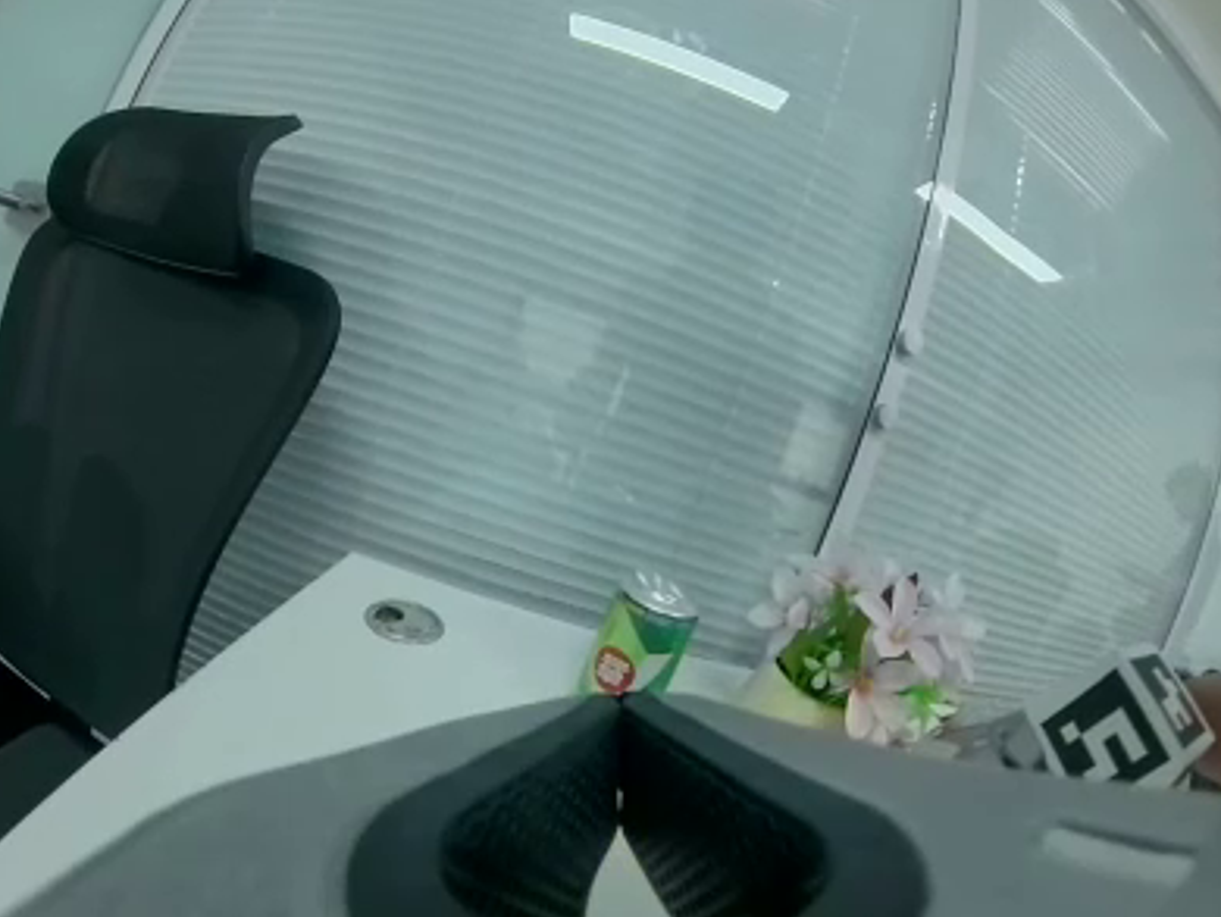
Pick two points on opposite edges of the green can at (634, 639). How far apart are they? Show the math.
True size ≈ 6.3 cm
Edge pixels: (601, 625), (682, 659)
Apparent size = √((682 − 601)² + (659 − 625)²) = 88 px
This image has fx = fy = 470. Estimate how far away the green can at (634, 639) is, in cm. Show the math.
Distance from the camera = focal length × true size ÷ apparent size = 470 × 6.3 ÷ 88 = 33.6 cm
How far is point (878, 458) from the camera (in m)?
0.54
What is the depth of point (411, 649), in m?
0.34
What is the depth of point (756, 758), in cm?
7.0
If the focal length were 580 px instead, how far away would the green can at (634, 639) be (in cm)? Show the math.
Distance from the camera = focal length × true size ÷ apparent size = 580 × 6.3 ÷ 88 = 41.5 cm
